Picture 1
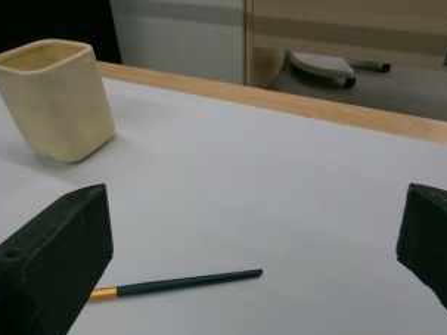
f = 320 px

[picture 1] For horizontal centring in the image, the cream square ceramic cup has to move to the right.
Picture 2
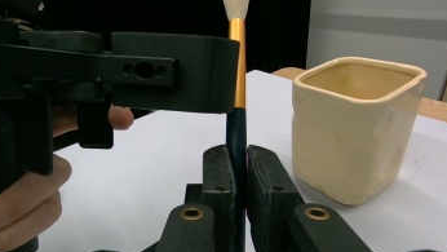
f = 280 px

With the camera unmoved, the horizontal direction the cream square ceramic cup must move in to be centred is left.
